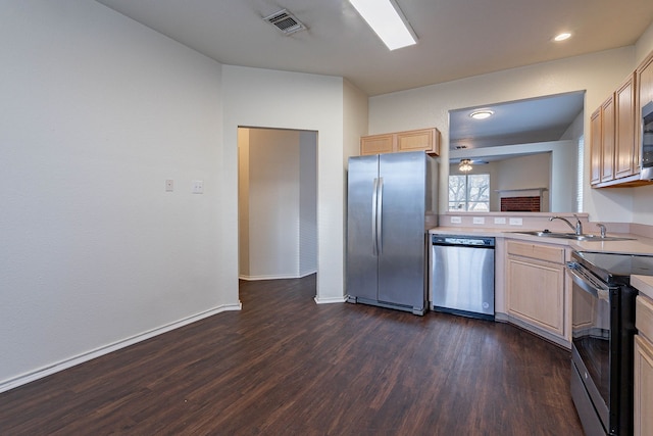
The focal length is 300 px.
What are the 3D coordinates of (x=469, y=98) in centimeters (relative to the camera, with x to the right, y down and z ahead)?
(177, -147, 372)

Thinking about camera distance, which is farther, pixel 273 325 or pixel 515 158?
pixel 515 158

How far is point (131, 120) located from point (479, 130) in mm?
4512

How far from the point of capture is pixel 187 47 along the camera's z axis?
120 inches

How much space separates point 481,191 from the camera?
3.94 meters

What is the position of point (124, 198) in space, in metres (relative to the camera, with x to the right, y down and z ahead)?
(-1.70, -0.16, 2.55)

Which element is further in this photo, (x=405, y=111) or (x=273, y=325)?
(x=405, y=111)

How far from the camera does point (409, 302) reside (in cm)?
338

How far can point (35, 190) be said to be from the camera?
2062mm

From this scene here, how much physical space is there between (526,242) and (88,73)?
394 cm

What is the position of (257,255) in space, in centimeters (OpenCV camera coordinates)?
(-112, 61, 492)

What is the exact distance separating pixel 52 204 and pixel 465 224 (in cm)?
405

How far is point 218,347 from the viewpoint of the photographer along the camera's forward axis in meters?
2.54

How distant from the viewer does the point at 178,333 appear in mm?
2848

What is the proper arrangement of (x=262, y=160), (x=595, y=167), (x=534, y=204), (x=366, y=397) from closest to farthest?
(x=366, y=397) → (x=595, y=167) → (x=534, y=204) → (x=262, y=160)

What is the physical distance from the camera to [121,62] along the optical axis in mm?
2529

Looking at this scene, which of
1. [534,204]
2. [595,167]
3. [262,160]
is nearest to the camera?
[595,167]

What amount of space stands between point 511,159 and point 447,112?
110cm

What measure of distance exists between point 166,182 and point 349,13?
2.22 meters

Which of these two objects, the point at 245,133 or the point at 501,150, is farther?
the point at 245,133

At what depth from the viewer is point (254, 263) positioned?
16.1ft

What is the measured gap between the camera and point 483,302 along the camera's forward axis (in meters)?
3.12

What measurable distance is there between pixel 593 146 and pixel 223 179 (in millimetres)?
3845
